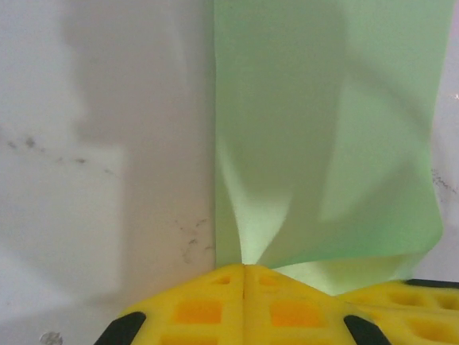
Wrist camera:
Q: Verify: TCP axis passes within 3.2 centimetres of the green sheet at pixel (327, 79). Write 1 for yes and 0 for no.
A: 0
